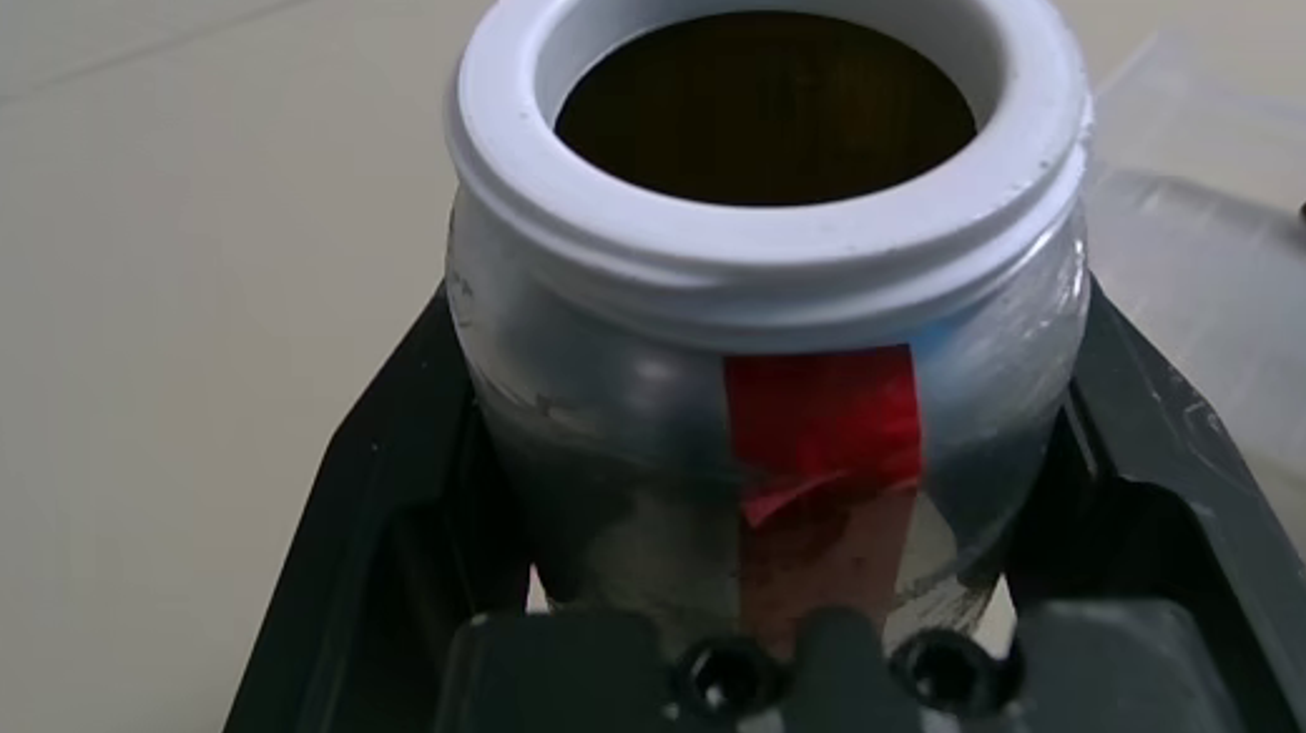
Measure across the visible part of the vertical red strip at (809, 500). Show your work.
Physical span ~ 1.3 cm
Opposite edges: (744, 505), (914, 494)
Span in the image = sqrt((914 - 744)**2 + (505 - 494)**2) = 170 px
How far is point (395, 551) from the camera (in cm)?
7.7
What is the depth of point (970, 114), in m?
0.085
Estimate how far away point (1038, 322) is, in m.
0.074
